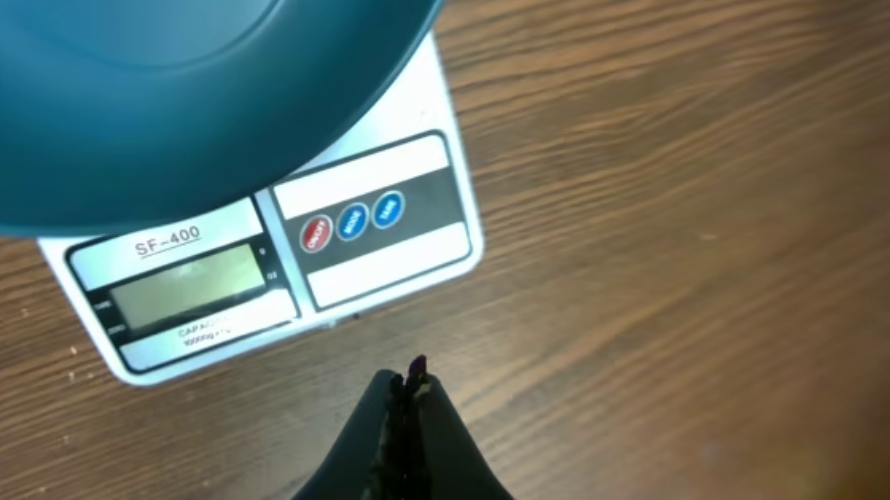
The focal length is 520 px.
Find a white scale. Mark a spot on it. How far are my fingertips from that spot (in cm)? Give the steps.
Where the fingertips would meet: pixel (407, 397), depth ≈ 9.5 cm
White scale: pixel (193, 290), depth ≈ 19.0 cm
Forward = object depth − fingertip depth = 19.0 − 9.5 = 9.5 cm
Right of the fingertips ≈ -8.0 cm
Down from the fingertips ≈ -0.6 cm
Straight-line distance = √(forward² + right² + down²) = √(9.5² + (-8.0)² + (-0.6)²) = 12.4 cm
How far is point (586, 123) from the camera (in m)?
0.23
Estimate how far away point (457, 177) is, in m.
0.20
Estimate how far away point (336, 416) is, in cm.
23.0
